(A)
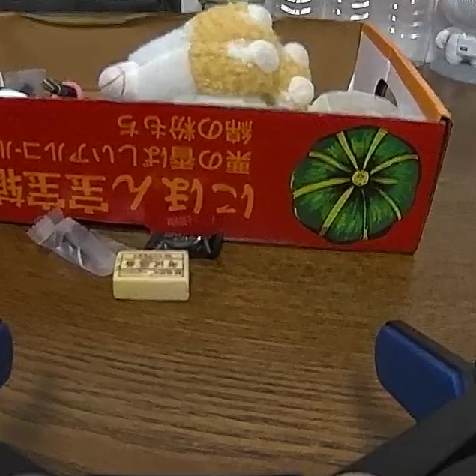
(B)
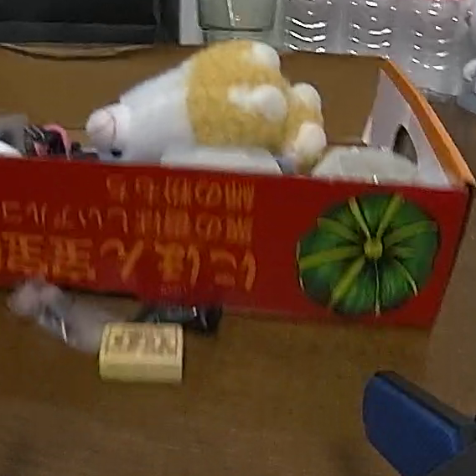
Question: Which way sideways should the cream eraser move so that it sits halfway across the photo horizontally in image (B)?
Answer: right

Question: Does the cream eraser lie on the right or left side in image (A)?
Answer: left

